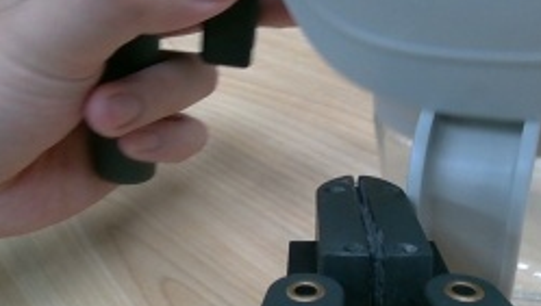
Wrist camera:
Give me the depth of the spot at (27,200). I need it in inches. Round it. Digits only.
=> 7
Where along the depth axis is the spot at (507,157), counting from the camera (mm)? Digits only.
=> 101
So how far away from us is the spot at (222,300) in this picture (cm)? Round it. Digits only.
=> 18
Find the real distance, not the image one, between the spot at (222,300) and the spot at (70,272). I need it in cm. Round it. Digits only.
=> 8
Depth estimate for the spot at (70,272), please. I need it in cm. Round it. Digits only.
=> 21
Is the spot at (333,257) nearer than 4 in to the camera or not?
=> Yes.
